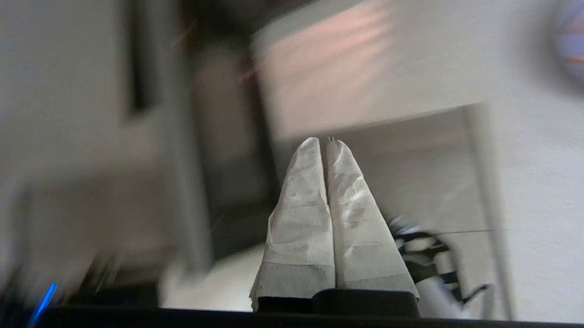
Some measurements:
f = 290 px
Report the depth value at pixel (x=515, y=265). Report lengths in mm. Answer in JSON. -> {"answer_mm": 423}
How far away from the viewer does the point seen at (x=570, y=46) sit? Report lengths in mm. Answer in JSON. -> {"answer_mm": 399}
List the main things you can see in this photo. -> taped gripper fingers, pale surfaces, black-and-white striped object, dark panel
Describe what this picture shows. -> A gripper with two fingers wrapped in pale tape points into a blurry indoor scene with pale surfaces, a dark upright panel and a black-and-white object.
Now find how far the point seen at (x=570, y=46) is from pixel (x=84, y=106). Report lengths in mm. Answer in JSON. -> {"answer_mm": 966}
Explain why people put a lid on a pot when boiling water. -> A lid traps heat and steam, so the water boils faster.
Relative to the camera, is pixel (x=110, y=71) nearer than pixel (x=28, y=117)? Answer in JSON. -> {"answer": true}
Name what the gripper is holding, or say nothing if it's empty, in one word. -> Nothing
